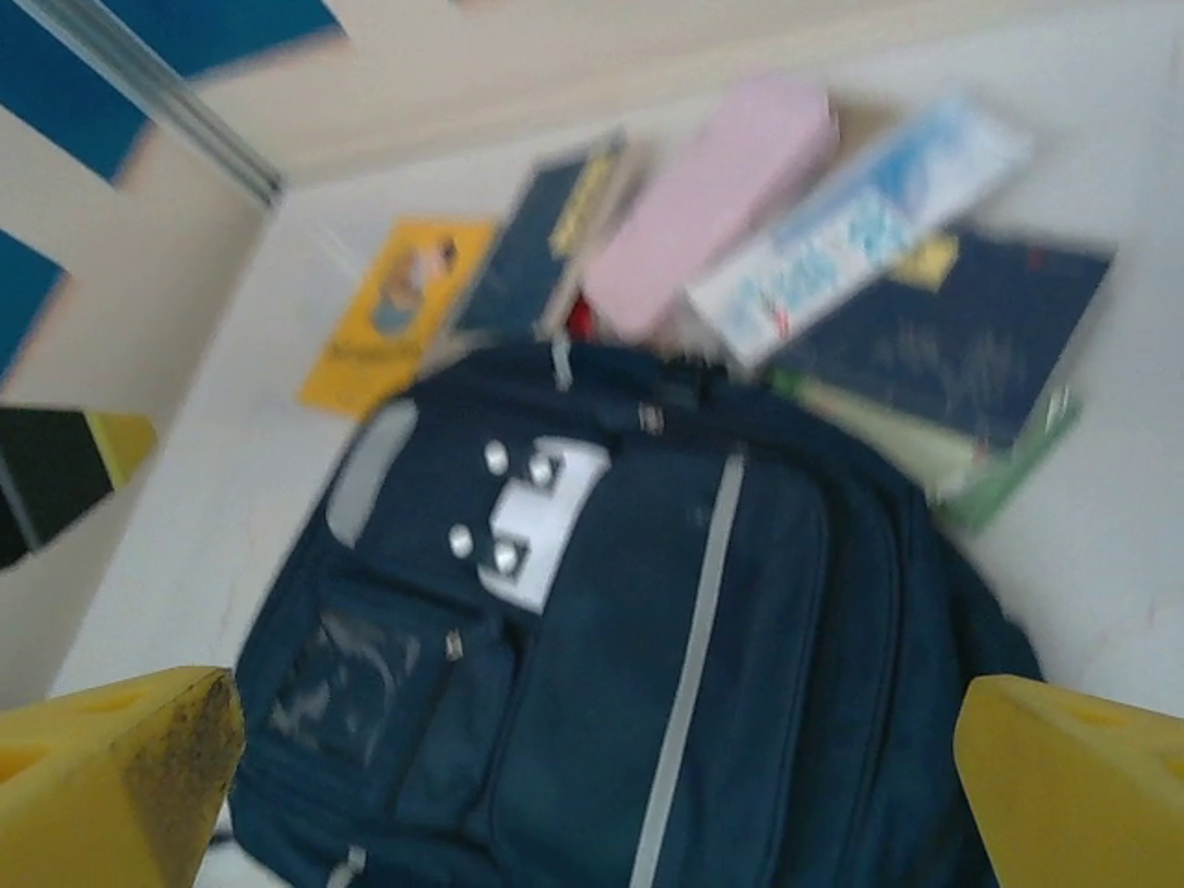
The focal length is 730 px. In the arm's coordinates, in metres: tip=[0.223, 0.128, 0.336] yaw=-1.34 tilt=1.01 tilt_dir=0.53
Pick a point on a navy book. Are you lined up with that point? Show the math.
Navy book: pixel (955, 341)
Going straight down, the gripper lands at: (849, 785)
Error right in the picture ≈ 0.085 m
Error up in the picture ≈ 0.228 m
Picture right, in the arm's axes = (cos(yaw), sin(yaw)) = (cos(-1.34), sin(-1.34)) = (0.229, -0.973)
Picture up, in the arm's axes = (-sin(yaw), cos(yaw)) = (0.973, 0.229)
Move = error right × picture right + error up × picture up = 0.085 × (0.229, -0.973) + 0.228 × (0.973, 0.229) = (0.241, -0.030) m
Target = tip + move = (0.223, 0.128) + (0.241, -0.030) = (0.464, 0.098) m
Length of the move = √(0.241² + (-0.030)²) = 0.243 m
Lined up (within 0.02 m)? 0.243 ≥ 0.02, so no
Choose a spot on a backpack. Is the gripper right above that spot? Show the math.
Backpack: pixel (605, 620)
Going straight down, the gripper lands at: (849, 785)
Error right in the picture ≈ -0.110 m
Error up in the picture ≈ 0.078 m
Picture right, in the arm's axes = (cos(yaw), sin(yaw)) = (cos(-1.34), sin(-1.34)) = (0.229, -0.973)
Picture up, in the arm's axes = (-sin(yaw), cos(yaw)) = (0.973, 0.229)
Move = error right × picture right + error up × picture up = -0.110 × (0.229, -0.973) + 0.078 × (0.973, 0.229) = (0.051, 0.125) m
Target = tip + move = (0.223, 0.128) + (0.051, 0.125) = (0.274, 0.253) m
Length of the move = √(0.051² + 0.125²) = 0.135 m
Lined up (within 0.02 m)? 0.135 ≥ 0.02, so no
